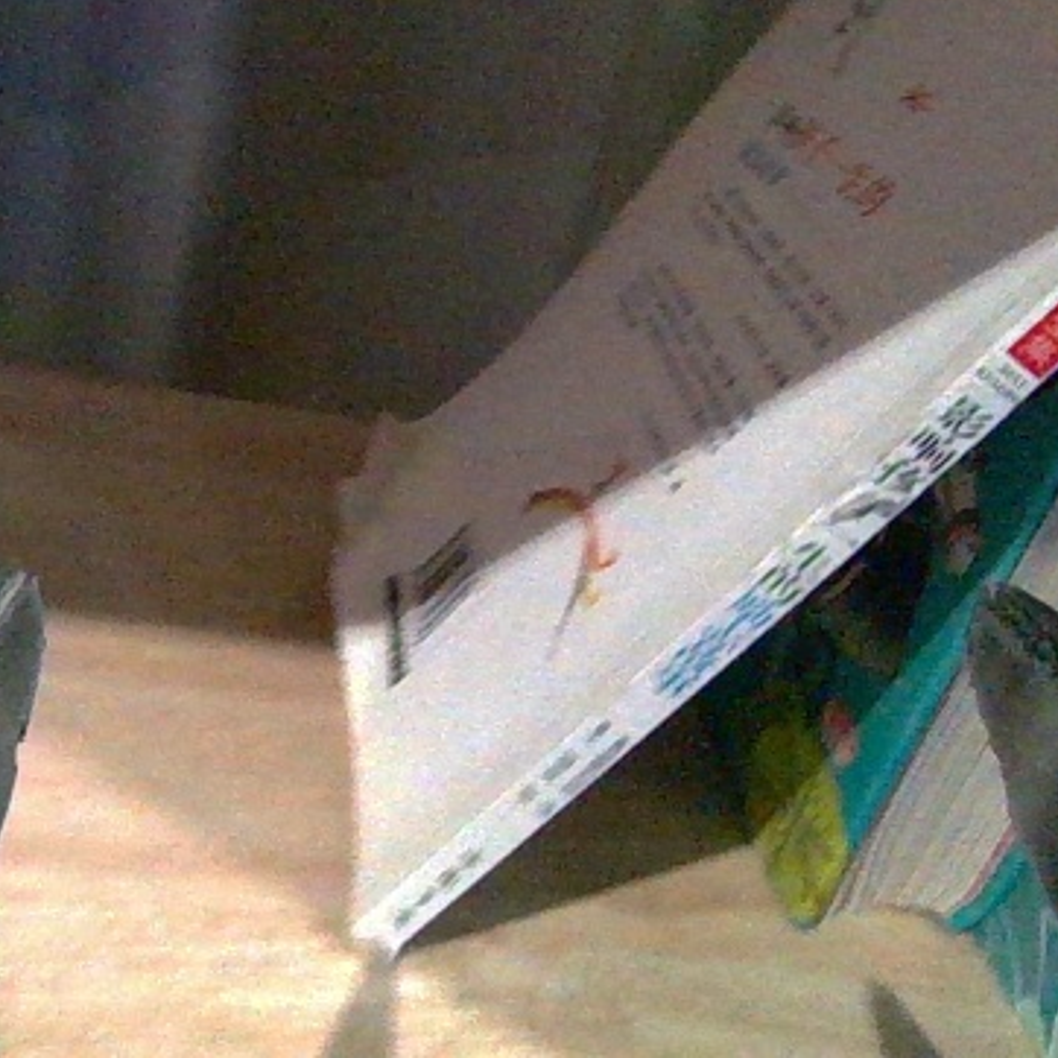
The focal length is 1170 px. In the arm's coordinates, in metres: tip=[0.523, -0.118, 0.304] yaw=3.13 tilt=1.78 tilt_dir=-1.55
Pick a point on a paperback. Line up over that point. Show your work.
Paperback: pixel (723, 416)
Spot straight below the gripper: below the image
Error right in the image ≈ 0.051 m
Error up in the image ≈ 0.100 m
Image right, in the arm's axes = (cos(yaw), sin(yaw)) = (cos(3.13), sin(3.13)) = (-1.000, 0.012)
Image up, in the arm's axes = (-sin(yaw), cos(yaw)) = (-0.012, -1.000)
Move = error right × image right + error up × image up = 0.051 × (-1.000, 0.012) + 0.100 × (-0.012, -1.000) = (-0.052, -0.099) m
Goal = tip + move = (0.523, -0.118) + (-0.052, -0.099) = (0.471, -0.217) m
Distance to move = √((-0.052)² + (-0.099)²) = 0.112 m
Lined up before the move (within 0.02 m)? 0.112 ≥ 0.02, so no
